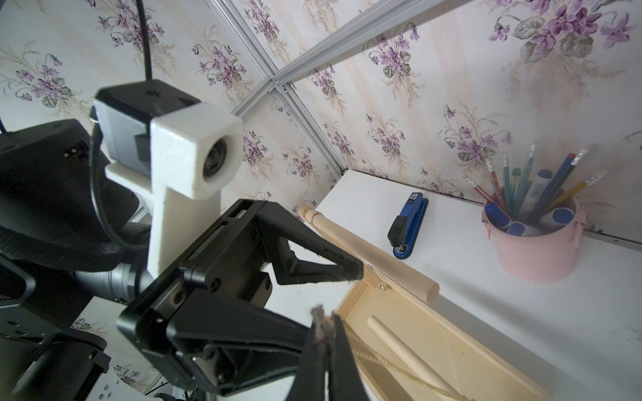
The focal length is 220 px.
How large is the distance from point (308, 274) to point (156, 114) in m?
0.133

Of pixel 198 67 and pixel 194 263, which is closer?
pixel 194 263

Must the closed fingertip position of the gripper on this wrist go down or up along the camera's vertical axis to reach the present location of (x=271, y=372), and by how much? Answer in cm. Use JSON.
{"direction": "down", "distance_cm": 3.6}

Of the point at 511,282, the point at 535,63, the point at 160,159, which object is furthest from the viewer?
the point at 511,282

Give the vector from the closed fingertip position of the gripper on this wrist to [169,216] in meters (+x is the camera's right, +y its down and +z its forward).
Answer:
(-0.072, -0.043, 0.010)

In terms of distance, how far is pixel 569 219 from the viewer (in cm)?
26.5

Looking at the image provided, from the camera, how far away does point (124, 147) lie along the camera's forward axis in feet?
0.301

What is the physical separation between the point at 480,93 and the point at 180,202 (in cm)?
41.1

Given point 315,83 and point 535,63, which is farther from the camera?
point 315,83

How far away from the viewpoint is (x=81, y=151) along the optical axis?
0.129m

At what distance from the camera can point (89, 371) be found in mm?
326

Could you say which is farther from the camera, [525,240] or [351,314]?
[351,314]

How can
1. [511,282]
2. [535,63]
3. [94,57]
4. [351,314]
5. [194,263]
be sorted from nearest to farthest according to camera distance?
1. [194,263]
2. [535,63]
3. [511,282]
4. [351,314]
5. [94,57]

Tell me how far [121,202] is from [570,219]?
0.440 m

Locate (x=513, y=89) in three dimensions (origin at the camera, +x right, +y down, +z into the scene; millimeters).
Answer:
(257, -138, 303)

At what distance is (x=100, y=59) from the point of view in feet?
1.767

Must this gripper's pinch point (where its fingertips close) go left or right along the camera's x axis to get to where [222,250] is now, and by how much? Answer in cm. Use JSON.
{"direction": "left", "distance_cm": 5.8}

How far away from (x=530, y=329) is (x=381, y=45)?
1.543ft

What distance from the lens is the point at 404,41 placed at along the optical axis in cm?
36.8

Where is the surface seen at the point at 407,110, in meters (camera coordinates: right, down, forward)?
(0.174, -0.170, 0.463)

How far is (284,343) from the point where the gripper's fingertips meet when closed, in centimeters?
2.2

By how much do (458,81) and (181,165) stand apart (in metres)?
0.405

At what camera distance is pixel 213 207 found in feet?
0.463

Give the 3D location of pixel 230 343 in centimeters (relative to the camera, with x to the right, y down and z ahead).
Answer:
(-4.2, 6.1, 10.3)

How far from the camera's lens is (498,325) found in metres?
0.334

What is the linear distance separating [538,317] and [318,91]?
638mm

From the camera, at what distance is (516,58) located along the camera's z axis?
278 millimetres
